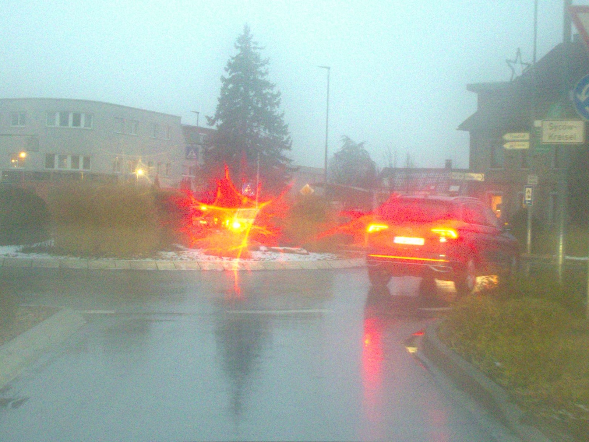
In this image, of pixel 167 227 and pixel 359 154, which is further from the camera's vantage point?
pixel 359 154

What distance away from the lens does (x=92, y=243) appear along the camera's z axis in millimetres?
24444

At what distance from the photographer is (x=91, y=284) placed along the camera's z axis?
24449mm

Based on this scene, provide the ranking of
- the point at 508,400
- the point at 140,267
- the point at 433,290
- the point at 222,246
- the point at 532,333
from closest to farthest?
the point at 508,400, the point at 532,333, the point at 433,290, the point at 140,267, the point at 222,246

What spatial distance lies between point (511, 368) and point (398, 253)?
1035cm

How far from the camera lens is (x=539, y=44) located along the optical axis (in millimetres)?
15002

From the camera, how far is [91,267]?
23.2m

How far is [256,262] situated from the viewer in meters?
24.9

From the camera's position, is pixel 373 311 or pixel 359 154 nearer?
pixel 373 311

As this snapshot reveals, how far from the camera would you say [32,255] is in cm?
2356

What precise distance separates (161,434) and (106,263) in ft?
50.3

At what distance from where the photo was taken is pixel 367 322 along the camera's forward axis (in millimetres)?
21439

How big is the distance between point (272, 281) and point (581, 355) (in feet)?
44.6

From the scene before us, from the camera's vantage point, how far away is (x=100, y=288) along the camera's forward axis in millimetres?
24438

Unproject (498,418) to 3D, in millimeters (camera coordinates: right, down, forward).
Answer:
(1489, 1426, 9218)

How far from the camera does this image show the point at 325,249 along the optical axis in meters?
30.4

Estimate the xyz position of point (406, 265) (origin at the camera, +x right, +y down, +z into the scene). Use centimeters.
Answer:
(187, 74, 2110)

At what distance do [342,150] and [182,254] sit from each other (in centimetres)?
3979

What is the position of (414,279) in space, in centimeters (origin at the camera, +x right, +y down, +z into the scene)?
(200, 96, 2110)

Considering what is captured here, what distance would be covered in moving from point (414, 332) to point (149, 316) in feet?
20.0

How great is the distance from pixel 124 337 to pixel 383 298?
5.88 metres

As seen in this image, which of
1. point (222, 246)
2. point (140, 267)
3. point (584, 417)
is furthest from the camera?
point (222, 246)

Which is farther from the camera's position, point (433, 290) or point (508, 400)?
point (433, 290)
